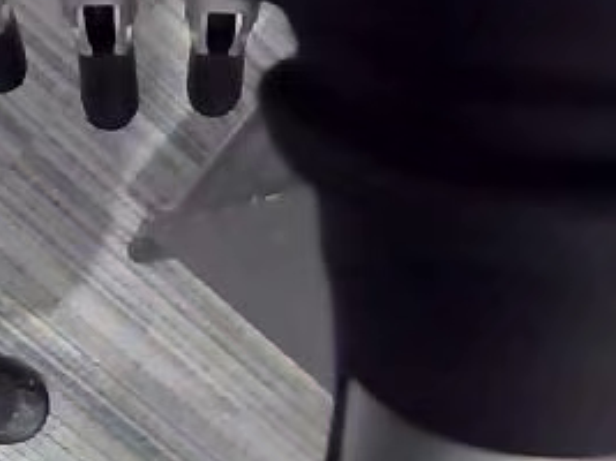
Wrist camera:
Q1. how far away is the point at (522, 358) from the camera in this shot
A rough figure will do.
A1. 8cm

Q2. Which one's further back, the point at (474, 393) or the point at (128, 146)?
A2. the point at (128, 146)

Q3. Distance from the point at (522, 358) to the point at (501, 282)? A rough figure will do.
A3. 1cm

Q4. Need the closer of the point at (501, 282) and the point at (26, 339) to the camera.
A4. the point at (501, 282)

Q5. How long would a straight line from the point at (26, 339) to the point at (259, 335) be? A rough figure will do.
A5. 21cm

